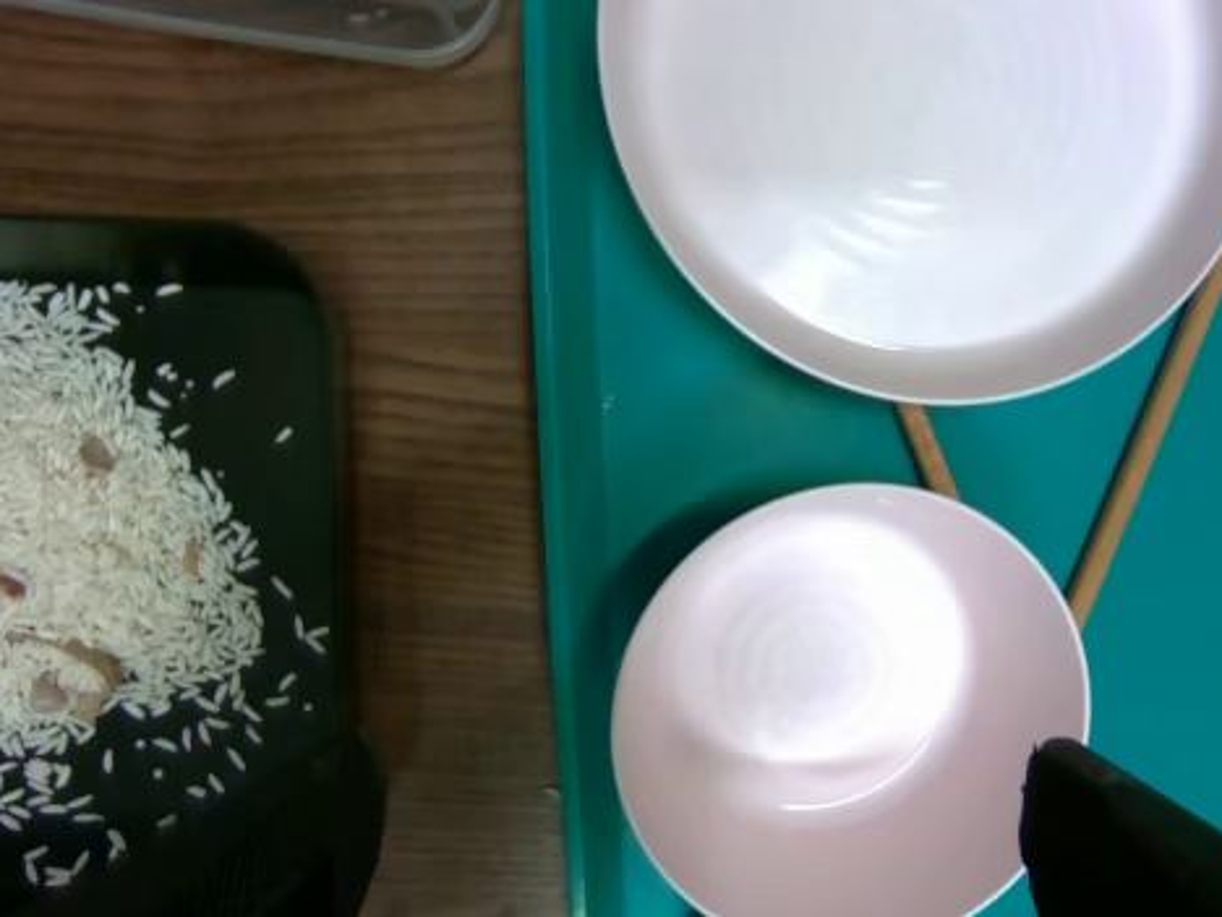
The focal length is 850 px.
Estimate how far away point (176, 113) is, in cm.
22.3
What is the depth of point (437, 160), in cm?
23.2
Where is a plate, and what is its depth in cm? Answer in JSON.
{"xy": [941, 173], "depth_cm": 24.2}
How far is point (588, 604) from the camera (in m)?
0.24
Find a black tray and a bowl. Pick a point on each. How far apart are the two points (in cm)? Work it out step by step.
Black tray: pixel (244, 322), depth: about 22.7 cm
Bowl: pixel (852, 677), depth: about 24.9 cm
Gap in the image plane: about 19.5 cm
Depth gap = 24.9 - 22.7 = 2.2 cm
Straight-line distance = sqrt(gap in the image plane^2 + depth gap^2) = sqrt(19.5^2 + 2.2^2) = 19.6 cm
